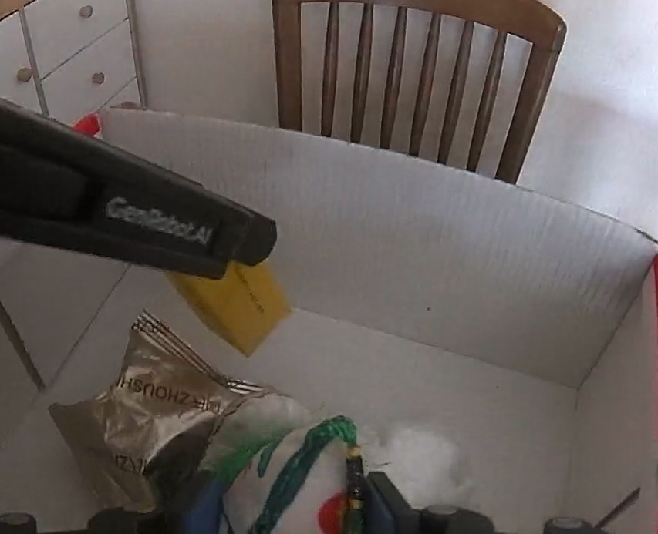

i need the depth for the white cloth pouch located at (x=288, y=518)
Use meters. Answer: about 0.122 meters
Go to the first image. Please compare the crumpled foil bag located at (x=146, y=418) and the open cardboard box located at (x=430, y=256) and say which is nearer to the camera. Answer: the crumpled foil bag
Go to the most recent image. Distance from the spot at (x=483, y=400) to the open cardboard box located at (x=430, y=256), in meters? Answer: about 0.082 meters
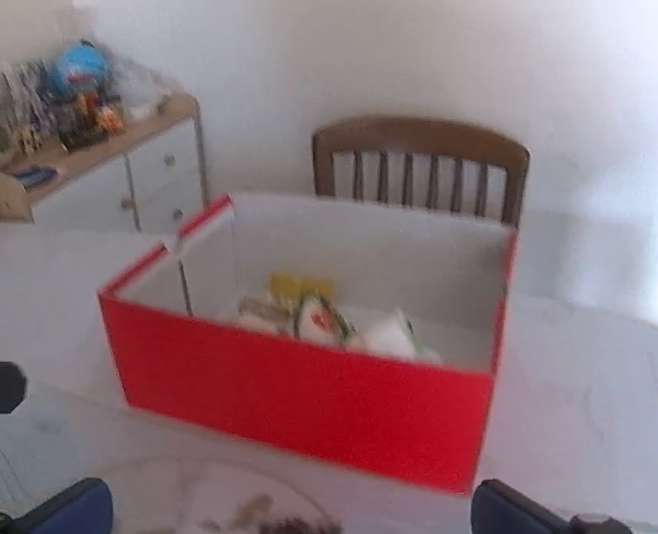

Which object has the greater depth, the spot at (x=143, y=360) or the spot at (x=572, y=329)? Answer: the spot at (x=572, y=329)
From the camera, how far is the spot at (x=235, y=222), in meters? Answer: about 0.571 meters
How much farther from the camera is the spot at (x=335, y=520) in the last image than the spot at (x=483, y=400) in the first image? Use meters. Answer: 0.063 meters
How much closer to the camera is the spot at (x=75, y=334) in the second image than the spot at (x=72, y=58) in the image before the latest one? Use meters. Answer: 0.325 meters
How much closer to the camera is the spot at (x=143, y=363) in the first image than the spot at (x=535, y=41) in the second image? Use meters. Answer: 0.828 meters
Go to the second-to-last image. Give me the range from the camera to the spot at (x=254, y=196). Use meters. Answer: about 0.275 meters
